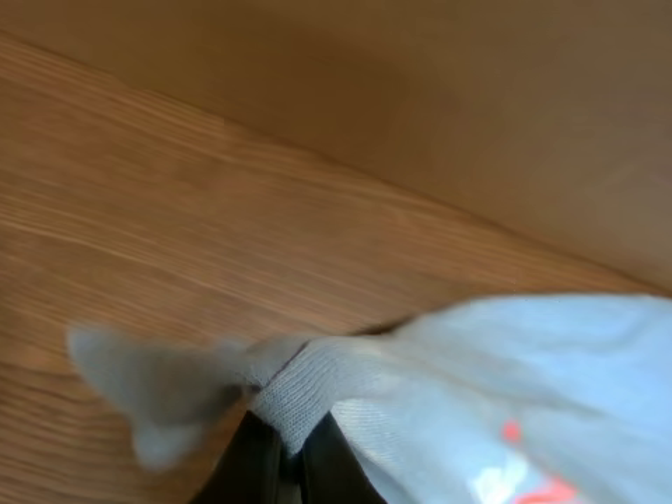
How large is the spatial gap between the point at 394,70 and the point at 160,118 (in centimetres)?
22.5

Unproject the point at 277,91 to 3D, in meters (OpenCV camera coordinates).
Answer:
(-0.050, -0.136, 0.382)

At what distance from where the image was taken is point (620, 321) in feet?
1.47

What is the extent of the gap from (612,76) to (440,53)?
104mm

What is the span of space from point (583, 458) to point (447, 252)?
0.20 metres

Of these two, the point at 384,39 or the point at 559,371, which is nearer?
the point at 384,39

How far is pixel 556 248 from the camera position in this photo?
49.3cm

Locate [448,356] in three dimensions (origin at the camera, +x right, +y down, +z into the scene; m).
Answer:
(0.092, 0.087, 0.388)

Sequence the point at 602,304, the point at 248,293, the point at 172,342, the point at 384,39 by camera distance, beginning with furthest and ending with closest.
the point at 602,304 > the point at 248,293 > the point at 172,342 > the point at 384,39

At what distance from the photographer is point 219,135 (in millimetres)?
428

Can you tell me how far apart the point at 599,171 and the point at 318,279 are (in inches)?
9.40

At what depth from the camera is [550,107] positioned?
1.071ft

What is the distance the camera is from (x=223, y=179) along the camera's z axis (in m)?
0.41

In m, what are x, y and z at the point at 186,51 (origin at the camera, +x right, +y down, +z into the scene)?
(-0.123, -0.165, 0.363)

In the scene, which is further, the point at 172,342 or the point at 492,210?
the point at 492,210

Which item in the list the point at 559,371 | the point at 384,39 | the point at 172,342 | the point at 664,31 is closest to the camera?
the point at 664,31

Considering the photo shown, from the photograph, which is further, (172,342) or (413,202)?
(413,202)

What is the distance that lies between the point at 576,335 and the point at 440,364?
0.464ft

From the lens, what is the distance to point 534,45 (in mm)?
287

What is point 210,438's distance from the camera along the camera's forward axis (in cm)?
32.3

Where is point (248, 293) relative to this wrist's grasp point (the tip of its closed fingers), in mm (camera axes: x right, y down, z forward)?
(-65, 1, 285)

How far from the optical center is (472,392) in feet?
1.23

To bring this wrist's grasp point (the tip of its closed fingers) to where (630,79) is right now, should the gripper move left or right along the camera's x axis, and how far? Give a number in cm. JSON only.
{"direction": "right", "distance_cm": 18.9}

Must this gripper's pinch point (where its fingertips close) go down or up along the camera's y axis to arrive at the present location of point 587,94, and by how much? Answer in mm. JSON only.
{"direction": "up", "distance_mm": 136}

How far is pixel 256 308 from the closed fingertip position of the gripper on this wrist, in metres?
0.29

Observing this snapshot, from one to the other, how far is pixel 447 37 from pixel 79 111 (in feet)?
1.06

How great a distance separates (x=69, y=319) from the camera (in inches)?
12.98
